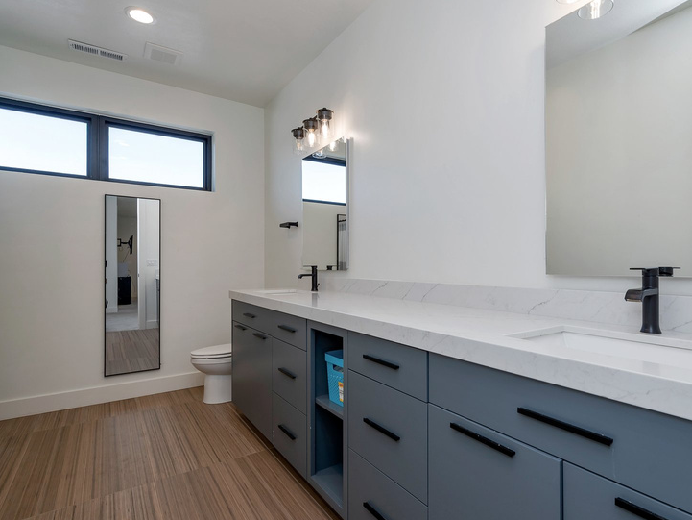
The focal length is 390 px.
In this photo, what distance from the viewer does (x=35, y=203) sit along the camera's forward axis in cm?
322

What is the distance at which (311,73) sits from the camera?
3.21 m

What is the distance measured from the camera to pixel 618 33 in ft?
4.00

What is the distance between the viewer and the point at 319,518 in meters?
1.69

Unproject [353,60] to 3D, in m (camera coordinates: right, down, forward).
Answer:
(0.07, -1.34, 2.66)

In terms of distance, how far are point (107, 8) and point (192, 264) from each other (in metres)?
1.96

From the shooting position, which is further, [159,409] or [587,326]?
[159,409]

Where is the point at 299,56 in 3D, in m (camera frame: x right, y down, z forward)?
(-0.33, -1.58, 3.12)

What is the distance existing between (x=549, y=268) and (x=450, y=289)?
53 centimetres

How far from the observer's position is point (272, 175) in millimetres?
3910

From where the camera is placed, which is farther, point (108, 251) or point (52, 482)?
point (108, 251)

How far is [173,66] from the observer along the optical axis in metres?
3.35

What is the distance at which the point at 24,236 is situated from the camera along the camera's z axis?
10.5ft

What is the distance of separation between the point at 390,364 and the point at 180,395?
2.84 m

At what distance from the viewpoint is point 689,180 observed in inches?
40.8

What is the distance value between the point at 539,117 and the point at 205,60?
2.75 meters

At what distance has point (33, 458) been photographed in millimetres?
2422

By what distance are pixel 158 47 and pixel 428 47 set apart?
213 cm

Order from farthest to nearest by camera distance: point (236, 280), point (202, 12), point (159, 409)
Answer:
point (236, 280) > point (159, 409) > point (202, 12)

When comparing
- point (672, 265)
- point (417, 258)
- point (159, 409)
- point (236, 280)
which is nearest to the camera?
point (672, 265)

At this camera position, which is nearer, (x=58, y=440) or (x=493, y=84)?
(x=493, y=84)

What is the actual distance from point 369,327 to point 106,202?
9.80 ft

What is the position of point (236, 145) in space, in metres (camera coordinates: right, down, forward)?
(-1.04, -1.12, 4.01)
